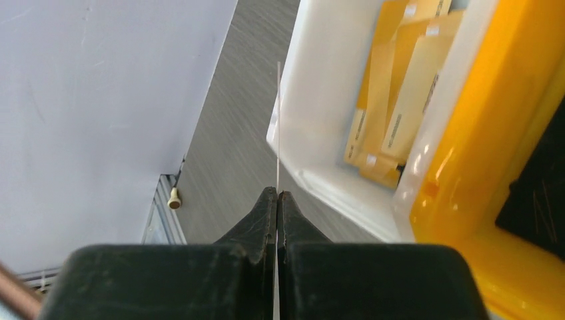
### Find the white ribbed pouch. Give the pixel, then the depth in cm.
I can't answer that: there isn't a white ribbed pouch in the photo.

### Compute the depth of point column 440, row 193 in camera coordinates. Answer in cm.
12.0 centimeters

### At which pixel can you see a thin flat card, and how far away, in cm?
column 278, row 127, 20.7 centimeters

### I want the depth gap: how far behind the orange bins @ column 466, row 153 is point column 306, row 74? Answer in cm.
8.5 centimeters

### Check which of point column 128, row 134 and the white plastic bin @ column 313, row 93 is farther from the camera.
point column 128, row 134

